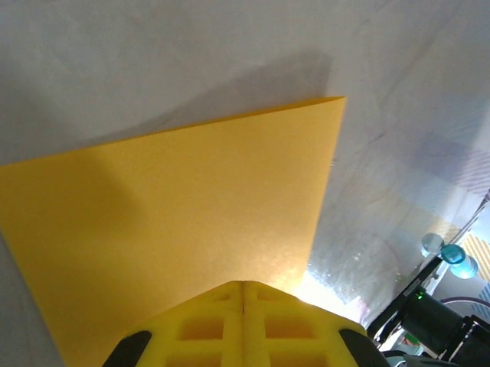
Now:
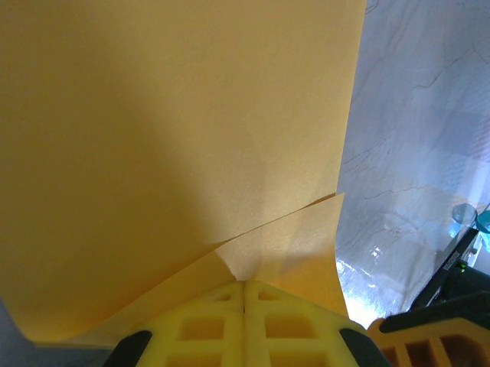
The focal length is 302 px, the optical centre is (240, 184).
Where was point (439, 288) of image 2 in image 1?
[396, 311]
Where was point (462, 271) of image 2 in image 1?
[419, 297]
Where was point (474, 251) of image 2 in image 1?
[436, 276]
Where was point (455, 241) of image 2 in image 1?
[419, 268]
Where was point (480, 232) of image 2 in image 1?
[444, 261]
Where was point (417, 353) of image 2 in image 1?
out of view
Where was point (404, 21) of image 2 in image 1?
[356, 176]
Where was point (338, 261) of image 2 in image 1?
hidden
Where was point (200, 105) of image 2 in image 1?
[191, 290]
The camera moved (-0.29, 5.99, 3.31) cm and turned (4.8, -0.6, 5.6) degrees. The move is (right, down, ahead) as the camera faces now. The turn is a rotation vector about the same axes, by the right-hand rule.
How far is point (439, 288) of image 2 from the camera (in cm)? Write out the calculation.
In image 1: (396, 311)
Lens distortion: small
Without the rotation = (396, 311) rotated by (-4.8, 0.6, -5.6) degrees = (420, 326)
Parallax in y = 326 - 288 = 38 px
Pixels from centre = 326 - 184 = 142 px
Depth = (focal length · move down - pixels from centre · move ahead) / parallax = (302 · 5.99 - 142 · 3.31) / 38 = (1808.98 - 470.02) / 38 = 1338.96 / 38 = 35.2 cm
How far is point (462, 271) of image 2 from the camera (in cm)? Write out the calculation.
In image 1: (419, 297)
Lens distortion: small
Without the rotation = (419, 297) rotated by (-4.8, 0.6, -5.6) degrees = (441, 308)
Parallax in y = 308 - 271 = 37 px
Pixels from centre = 308 - 184 = 124 px
Depth = (focal length · move down - pixels from centre · move ahead) / parallax = (302 · 5.99 - 124 · 3.31) / 37 = (1808.98 - 410.44) / 37 = 1398.54 / 37 = 37.8 cm
